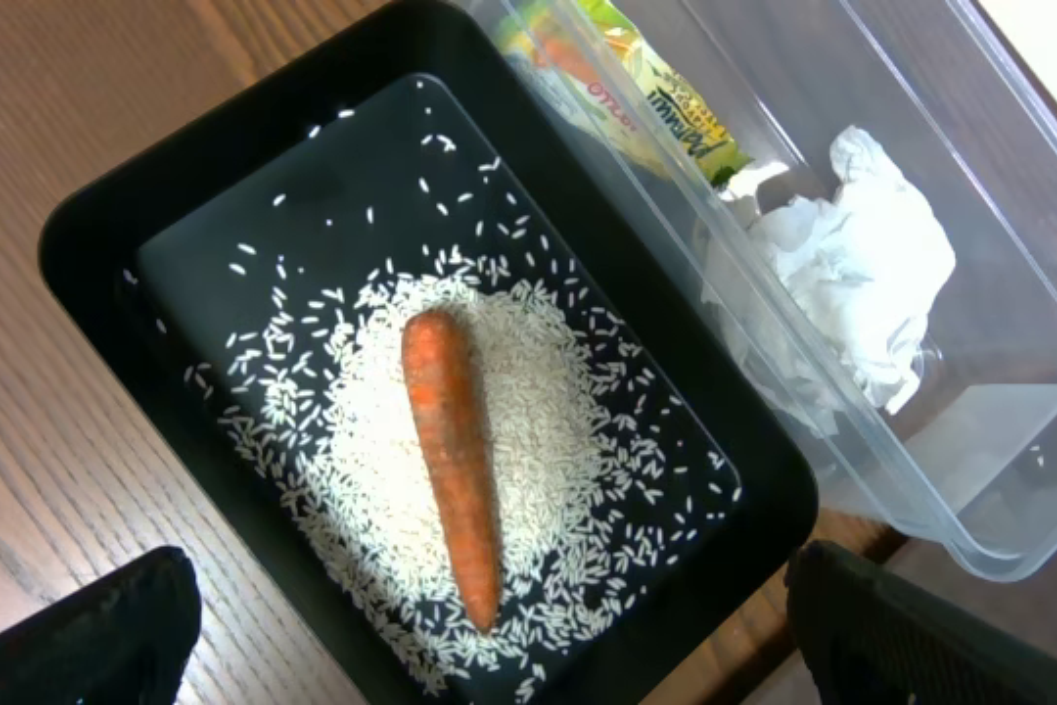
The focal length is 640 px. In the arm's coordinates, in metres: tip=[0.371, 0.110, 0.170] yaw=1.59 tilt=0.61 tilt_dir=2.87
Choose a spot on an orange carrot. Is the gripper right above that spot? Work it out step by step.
Orange carrot: at (453, 461)
Where the gripper would land: (404, 486)
Error right in the image ≈ 0.016 m
Error up in the image ≈ 0.012 m
Image right, in the arm's axes = (cos(yaw), sin(yaw)) = (cos(1.59), sin(1.59)) = (-0.019, 1.000)
Image up, in the arm's axes = (-sin(yaw), cos(yaw)) = (-1.000, -0.019)
Move = error right * image right + error up * image up = 0.016 * (-0.019, 1.000) + 0.012 * (-1.000, -0.019) = (-0.012, 0.016) m
Goal = tip + move = (0.371, 0.110) + (-0.012, 0.016) = (0.359, 0.126) m
Length of the move = sqrt((-0.012)^2 + 0.016^2) = 0.02000 m
Lined up (within 0.02 m)? 0.02000 >= 0.02, so no
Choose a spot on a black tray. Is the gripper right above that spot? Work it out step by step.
Black tray: at (91, 255)
Where the gripper would land: (404, 486)
Error right in the image ≈ -0.122 m
Error up in the image ≈ 0.088 m
Image right, in the arm's axes = (cos(yaw), sin(yaw)) = (cos(1.59), sin(1.59)) = (-0.019, 1.000)
Image up, in the arm's axes = (-sin(yaw), cos(yaw)) = (-1.000, -0.019)
Move = error right * image right + error up * image up = -0.122 * (-0.019, 1.000) + 0.088 * (-1.000, -0.019) = (-0.086, -0.124) m
Goal = tip + move = (0.371, 0.110) + (-0.086, -0.124) = (0.285, -0.014) m
Length of the move = sqrt((-0.086)^2 + (-0.124)^2) = 0.151 m
Lined up (within 0.02 m)? 0.151 >= 0.02, so no
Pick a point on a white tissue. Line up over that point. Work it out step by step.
White tissue: at (856, 265)
Where the gripper would land: (404, 486)
Error right in the image ≈ 0.194 m
Error up in the image ≈ 0.096 m
Image right, in the arm's axes = (cos(yaw), sin(yaw)) = (cos(1.59), sin(1.59)) = (-0.019, 1.000)
Image up, in the arm's axes = (-sin(yaw), cos(yaw)) = (-1.000, -0.019)
Move = error right * image right + error up * image up = 0.194 * (-0.019, 1.000) + 0.096 * (-1.000, -0.019) = (-0.100, 0.192) m
Goal = tip + move = (0.371, 0.110) + (-0.100, 0.192) = (0.271, 0.302) m
Length of the move = sqrt((-0.100)^2 + 0.192^2) = 0.216 m
Lined up already (within 0.02 m)? 0.216 >= 0.02, so no
